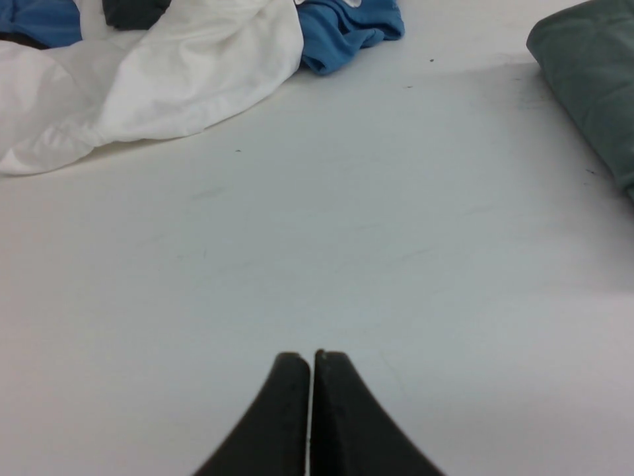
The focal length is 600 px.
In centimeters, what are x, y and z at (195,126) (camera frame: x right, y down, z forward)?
(-10.4, -9.5, 50.9)

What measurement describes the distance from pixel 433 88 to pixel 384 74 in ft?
0.181

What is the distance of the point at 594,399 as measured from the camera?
29.8 centimetres

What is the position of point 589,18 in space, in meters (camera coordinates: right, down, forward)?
(0.198, -0.160, 0.446)

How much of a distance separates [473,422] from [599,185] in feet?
0.738

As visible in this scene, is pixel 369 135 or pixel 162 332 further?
pixel 369 135

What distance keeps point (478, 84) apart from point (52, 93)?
380mm

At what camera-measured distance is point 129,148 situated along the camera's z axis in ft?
1.736

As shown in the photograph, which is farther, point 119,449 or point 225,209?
point 225,209

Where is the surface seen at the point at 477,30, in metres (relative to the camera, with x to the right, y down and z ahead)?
(0.170, -0.220, 0.645)

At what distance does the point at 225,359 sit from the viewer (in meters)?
0.333

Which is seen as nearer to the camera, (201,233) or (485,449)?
(485,449)

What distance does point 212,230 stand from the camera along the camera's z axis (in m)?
0.427

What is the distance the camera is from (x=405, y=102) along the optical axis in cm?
54.8

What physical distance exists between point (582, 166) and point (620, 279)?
0.391ft

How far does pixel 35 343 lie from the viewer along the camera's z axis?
35.2 centimetres

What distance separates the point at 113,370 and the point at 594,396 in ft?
0.831

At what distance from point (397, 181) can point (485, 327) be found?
0.502ft

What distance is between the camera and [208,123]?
51.7cm

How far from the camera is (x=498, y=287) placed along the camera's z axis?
14.26 inches

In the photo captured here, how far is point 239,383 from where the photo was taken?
320 millimetres
